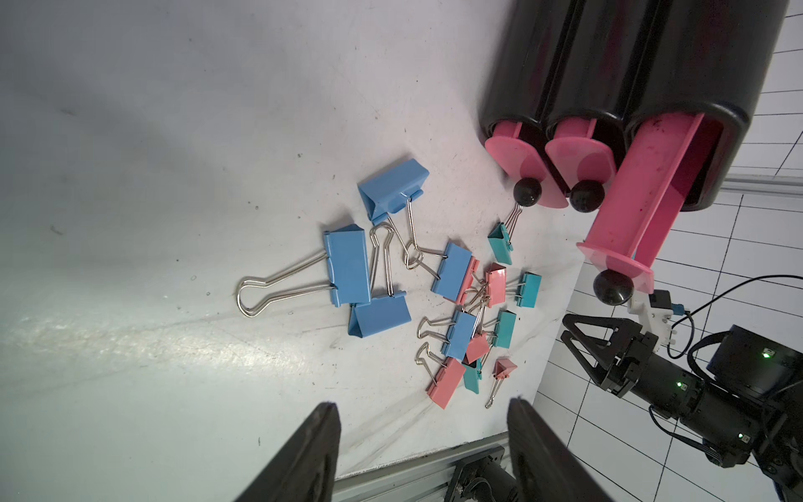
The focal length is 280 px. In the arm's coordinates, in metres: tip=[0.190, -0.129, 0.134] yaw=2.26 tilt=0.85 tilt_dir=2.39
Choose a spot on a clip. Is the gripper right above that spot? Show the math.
Clip: pixel (344, 253)
Going straight down, the gripper lands at: (267, 291)
Offset right in the image ≈ 0.048 m
Offset up in the image ≈ 0.012 m
Image right, in the arm's axes = (cos(yaw), sin(yaw)) = (cos(2.26), sin(2.26)) = (-0.636, 0.772)
Image up, in the arm's axes = (-sin(yaw), cos(yaw)) = (-0.772, -0.636)
Move = offset right * image right + offset up * image up = 0.048 * (-0.636, 0.772) + 0.012 * (-0.772, -0.636) = (-0.040, 0.029) m
New position = tip + move = (0.190, -0.129) + (-0.040, 0.029) = (0.150, -0.100) m
Length of the move = sqrt((-0.040)^2 + 0.029^2) = 0.049 m
Lined up (within 0.02 m)? 0.049 >= 0.02, so no
